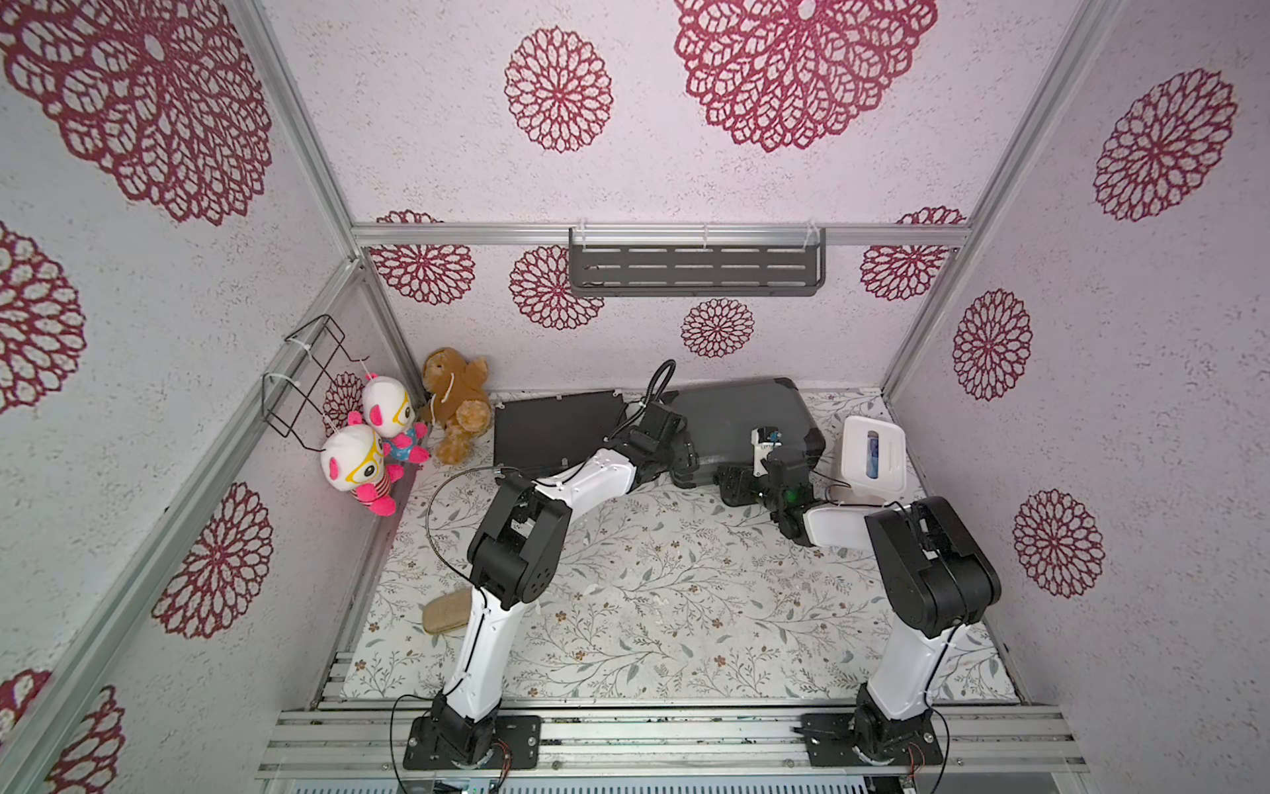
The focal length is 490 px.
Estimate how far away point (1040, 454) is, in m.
0.825
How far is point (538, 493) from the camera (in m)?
0.594
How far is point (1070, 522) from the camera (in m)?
0.771
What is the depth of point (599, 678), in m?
0.821
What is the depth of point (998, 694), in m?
0.804
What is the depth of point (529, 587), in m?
0.562
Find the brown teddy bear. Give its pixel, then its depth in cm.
(456, 386), 111.8 cm
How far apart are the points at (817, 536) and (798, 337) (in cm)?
60.8
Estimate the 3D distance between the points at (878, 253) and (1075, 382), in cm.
42.3
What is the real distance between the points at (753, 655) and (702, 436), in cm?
42.6
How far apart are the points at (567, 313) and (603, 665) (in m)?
0.730
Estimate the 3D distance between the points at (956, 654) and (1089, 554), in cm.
25.8
